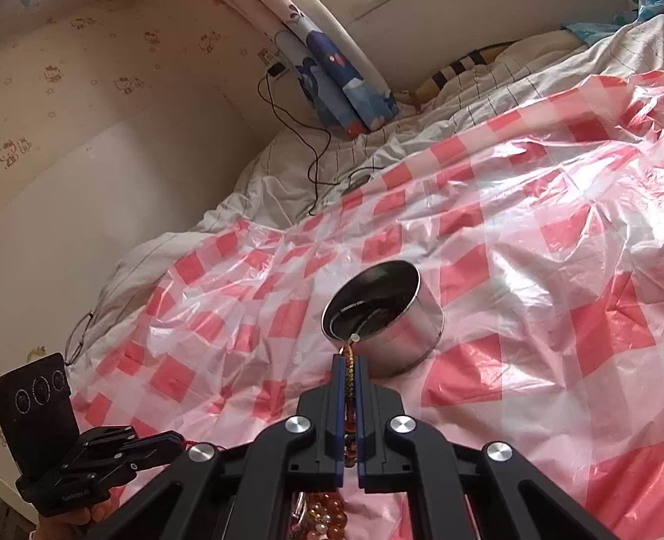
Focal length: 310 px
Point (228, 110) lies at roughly 1173mm from the camera.
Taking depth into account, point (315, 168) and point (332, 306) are 679mm apart.
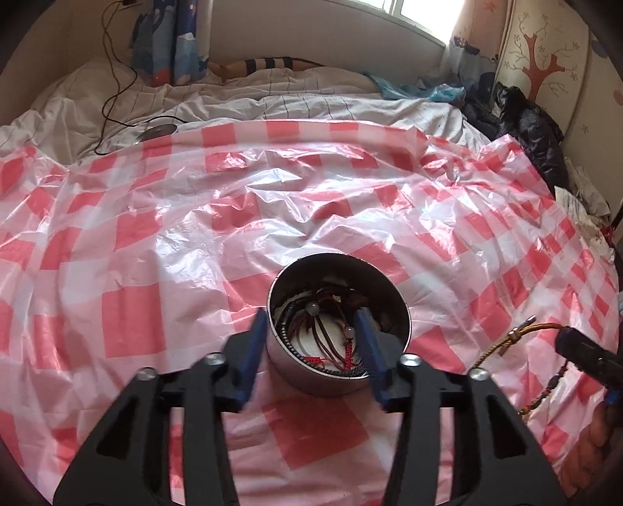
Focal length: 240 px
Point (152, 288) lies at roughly 159mm from the camera.
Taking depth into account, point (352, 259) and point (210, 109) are 529mm apart.
